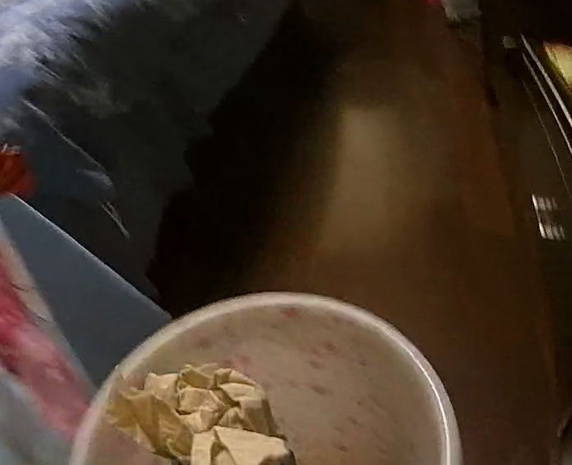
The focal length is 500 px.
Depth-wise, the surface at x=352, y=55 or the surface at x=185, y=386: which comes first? The surface at x=185, y=386.
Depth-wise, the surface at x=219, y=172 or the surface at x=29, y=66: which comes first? The surface at x=29, y=66.
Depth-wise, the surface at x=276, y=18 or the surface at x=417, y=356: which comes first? The surface at x=417, y=356.
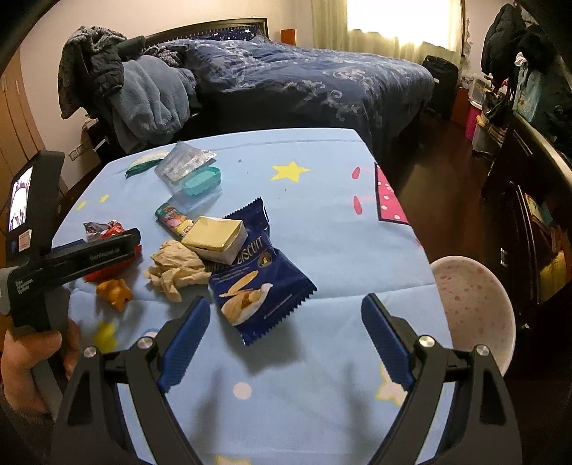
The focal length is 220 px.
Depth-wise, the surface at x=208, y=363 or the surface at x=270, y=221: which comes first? The surface at x=208, y=363.
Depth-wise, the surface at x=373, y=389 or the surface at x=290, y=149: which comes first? The surface at x=373, y=389.
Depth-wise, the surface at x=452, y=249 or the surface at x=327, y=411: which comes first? The surface at x=327, y=411.
